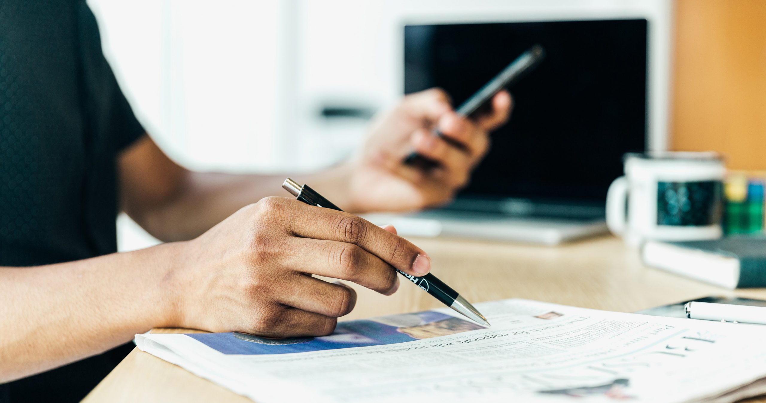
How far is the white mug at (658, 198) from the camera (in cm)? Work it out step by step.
Endpoints: (606, 198), (722, 198)
True span ≈ 16.1 cm
Apparent span = 722 - 606 = 116 px
Focal length ≈ 620 px
Depth = focal length × true span / apparent span = 620 × 16.1 / 116 = 86.1 cm
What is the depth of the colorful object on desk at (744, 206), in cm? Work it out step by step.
Endpoints: (744, 171), (744, 233)
True span ≈ 9.4 cm
Apparent span = 233 - 171 = 62 px
Depth = focal length × true span / apparent span = 620 × 9.4 / 62 = 94.0 cm
